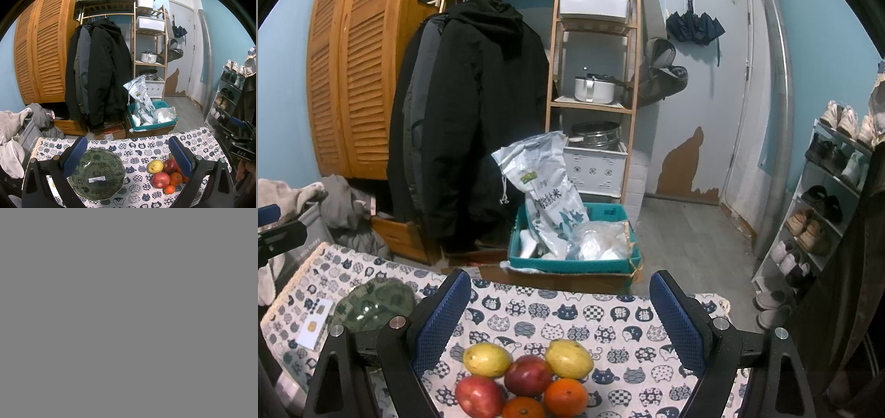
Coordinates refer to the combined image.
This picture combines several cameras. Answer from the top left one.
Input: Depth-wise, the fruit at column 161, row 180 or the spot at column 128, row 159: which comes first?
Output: the fruit at column 161, row 180
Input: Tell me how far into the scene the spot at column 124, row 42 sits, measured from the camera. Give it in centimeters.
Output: Close to 82.7 cm.
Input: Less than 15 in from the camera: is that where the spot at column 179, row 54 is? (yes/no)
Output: No
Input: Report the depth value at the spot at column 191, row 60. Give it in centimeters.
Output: Roughly 146.5 cm from the viewpoint.
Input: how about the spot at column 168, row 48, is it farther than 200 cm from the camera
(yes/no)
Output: No
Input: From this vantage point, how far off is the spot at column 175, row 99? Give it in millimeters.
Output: Estimated at 1758 mm.
